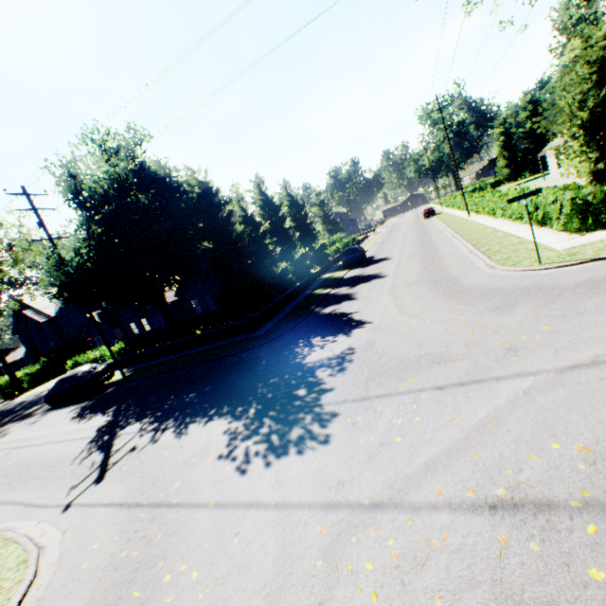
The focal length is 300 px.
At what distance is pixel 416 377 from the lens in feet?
22.5

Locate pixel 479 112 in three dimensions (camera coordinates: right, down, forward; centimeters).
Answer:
(3930, -4246, 6744)

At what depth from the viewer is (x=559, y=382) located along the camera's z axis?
201 inches

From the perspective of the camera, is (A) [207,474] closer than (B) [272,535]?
No

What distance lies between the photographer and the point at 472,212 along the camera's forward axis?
1307 inches

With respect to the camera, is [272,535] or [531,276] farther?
[531,276]

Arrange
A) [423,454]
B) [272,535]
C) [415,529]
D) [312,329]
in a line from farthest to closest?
[312,329]
[423,454]
[272,535]
[415,529]

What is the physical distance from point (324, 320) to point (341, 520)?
1043cm

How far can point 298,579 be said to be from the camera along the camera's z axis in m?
3.65

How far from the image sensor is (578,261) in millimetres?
9398

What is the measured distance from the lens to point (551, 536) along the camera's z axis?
123 inches

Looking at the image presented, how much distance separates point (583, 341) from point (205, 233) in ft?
60.4

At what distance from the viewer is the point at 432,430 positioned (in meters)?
5.14

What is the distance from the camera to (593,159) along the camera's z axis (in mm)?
8773

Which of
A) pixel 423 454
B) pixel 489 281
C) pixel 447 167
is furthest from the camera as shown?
pixel 447 167

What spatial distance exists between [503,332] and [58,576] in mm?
10048

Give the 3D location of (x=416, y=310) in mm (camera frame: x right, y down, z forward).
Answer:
(4108, 258, 11000)

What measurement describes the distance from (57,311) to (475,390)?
49.3 metres

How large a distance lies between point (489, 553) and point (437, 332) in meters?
5.98

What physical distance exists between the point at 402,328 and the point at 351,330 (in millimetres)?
2166

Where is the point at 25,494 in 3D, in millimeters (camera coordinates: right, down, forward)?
(-7982, 5507, 8703)

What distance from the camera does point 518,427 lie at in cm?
454

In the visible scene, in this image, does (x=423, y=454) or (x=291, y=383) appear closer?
(x=423, y=454)
